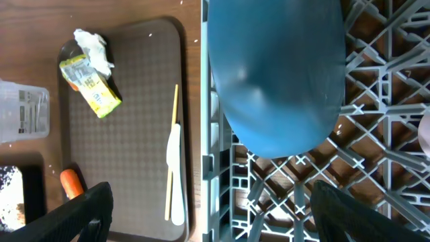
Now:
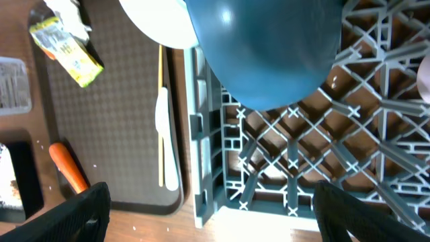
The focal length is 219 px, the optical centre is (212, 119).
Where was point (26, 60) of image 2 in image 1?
[50, 89]
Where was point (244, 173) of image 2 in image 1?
[251, 212]
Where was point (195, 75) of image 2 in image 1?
[209, 117]
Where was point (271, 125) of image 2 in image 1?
[278, 167]
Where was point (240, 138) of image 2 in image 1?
[247, 178]
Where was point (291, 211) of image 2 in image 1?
out of view
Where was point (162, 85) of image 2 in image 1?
[176, 122]
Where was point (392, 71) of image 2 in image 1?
[394, 123]
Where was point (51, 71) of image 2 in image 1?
[72, 101]
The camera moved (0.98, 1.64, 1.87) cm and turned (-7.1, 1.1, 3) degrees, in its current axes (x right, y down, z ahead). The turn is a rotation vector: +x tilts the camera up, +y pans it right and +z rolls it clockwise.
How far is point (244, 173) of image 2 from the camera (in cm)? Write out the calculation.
Same point in image 1: (251, 212)
Lens distortion: small
With the camera's turn undone = (251, 212) rotated by (7.1, -1.1, -3) degrees = (249, 179)
Disparity in y = 179 - 173 = 6 px, too small to triangulate
Depth ≈ 32.8 cm
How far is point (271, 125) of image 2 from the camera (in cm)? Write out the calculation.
Same point in image 1: (278, 167)
Lens distortion: small
With the camera's turn undone = (278, 167) rotated by (7.1, -1.1, -3) degrees = (274, 136)
Disparity in y = 136 - 125 = 11 px
Pixels from centre = 136 - 119 = 17 px
Depth = (focal length · move down - pixels from centre · move ahead) / disparity = (219 · 1.64 - 17 · 1.87) / 11 = (359.16 - 31.79) / 11 = 327.37 / 11 = 29.8 cm
